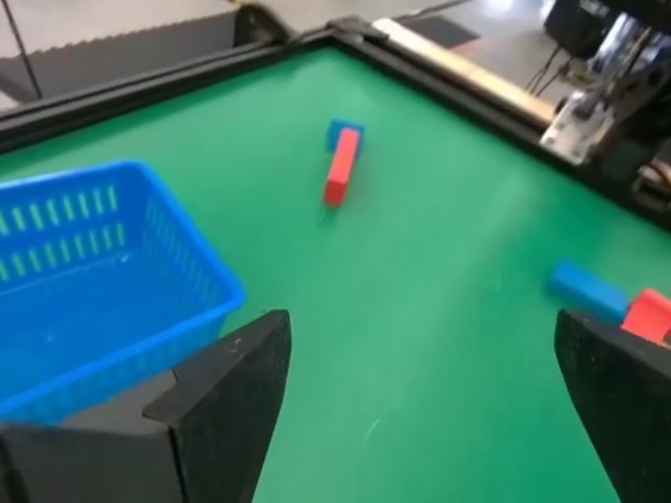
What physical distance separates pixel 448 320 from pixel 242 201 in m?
0.17

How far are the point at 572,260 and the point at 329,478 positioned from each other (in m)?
0.28

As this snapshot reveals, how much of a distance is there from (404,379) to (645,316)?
7.41 inches

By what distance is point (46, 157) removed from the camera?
1.066ft

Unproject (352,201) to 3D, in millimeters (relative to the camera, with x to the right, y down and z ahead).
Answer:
(15, -39, 360)

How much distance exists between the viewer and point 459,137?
472 millimetres

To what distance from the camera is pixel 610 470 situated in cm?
8.0

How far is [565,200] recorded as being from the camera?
433 millimetres

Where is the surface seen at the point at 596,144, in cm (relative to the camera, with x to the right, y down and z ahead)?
(28.1, -11.5, 46.1)

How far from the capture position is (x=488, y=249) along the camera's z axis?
1.165 ft

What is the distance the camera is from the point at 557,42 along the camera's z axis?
334.3 cm

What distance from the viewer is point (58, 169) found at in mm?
319

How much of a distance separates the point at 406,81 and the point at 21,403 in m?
0.48

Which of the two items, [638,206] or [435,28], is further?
[435,28]

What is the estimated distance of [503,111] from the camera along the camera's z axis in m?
0.52

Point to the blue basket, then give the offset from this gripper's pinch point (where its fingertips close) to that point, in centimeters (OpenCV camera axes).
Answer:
[56, 280], offset (-16.9, -0.5, 14.8)

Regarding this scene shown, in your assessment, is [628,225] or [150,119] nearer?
[150,119]

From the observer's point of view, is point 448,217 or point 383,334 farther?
point 448,217
